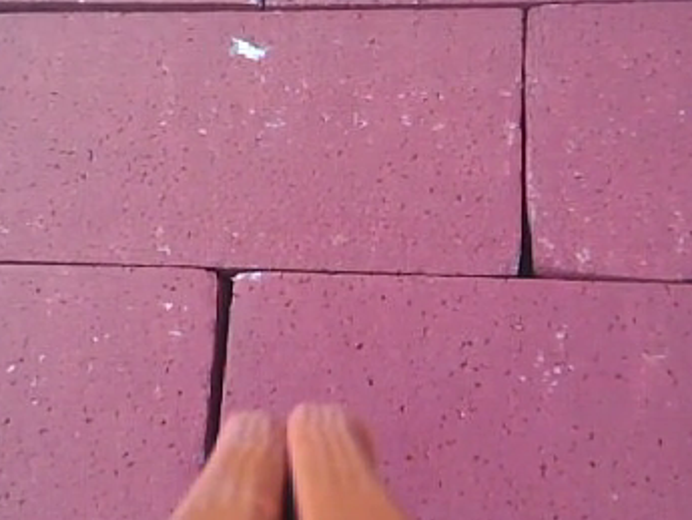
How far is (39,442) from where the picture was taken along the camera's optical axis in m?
0.382

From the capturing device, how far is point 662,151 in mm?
388

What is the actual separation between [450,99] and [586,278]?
3.59 inches

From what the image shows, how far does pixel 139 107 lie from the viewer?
421 mm

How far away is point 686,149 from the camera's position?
387 mm

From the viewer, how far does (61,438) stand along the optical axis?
38.1 centimetres

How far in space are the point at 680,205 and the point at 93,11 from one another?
265 mm

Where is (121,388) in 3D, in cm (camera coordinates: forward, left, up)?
(38.5, 8.8, -5.0)

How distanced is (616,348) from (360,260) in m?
0.100

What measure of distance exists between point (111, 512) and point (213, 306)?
86 millimetres

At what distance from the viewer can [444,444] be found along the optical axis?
0.364 meters

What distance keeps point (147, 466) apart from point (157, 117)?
0.480ft

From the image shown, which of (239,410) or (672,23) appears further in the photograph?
(672,23)

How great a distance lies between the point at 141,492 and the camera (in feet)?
1.219

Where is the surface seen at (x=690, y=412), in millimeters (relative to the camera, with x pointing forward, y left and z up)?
(358, -121, -53)

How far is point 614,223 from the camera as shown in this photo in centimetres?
38.2

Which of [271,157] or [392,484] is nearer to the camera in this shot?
[392,484]

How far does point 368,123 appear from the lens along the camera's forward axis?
407 mm

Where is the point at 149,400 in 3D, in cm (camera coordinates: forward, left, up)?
(38.2, 7.6, -5.4)

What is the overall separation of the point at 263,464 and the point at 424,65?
33.2 centimetres

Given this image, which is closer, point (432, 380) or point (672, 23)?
point (432, 380)
